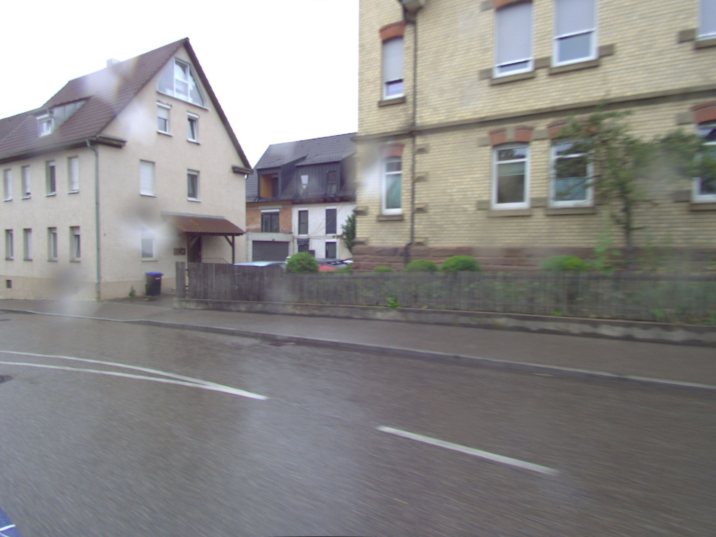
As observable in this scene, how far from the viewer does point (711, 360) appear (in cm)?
653

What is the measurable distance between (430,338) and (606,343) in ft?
10.2

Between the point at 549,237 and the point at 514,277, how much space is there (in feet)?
7.64

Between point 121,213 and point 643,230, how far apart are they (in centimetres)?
1878

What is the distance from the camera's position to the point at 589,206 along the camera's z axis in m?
9.84

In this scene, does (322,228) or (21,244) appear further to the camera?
(322,228)

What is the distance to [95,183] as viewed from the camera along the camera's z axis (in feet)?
58.7

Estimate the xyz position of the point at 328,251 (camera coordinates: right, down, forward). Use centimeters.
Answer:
(-241, -134, 3531)

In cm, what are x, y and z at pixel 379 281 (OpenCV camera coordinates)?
(48, 28, 1033)

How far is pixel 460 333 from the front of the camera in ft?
29.6

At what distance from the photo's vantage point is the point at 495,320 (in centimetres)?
865

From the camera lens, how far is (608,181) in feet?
26.9

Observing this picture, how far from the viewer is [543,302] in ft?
26.9

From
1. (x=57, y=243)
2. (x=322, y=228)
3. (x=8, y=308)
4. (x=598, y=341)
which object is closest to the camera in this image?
(x=598, y=341)

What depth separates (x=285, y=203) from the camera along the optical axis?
36806 millimetres

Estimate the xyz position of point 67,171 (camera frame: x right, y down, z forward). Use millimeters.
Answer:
(-13022, -4251, 19085)

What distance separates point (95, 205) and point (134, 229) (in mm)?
1990

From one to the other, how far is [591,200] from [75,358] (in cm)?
2051

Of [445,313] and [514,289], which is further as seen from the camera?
[445,313]

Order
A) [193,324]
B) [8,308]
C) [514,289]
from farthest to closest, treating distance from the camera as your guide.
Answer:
[8,308]
[193,324]
[514,289]

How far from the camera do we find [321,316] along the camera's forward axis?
11.2 m

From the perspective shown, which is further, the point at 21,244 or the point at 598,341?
the point at 21,244

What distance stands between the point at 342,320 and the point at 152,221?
1374cm
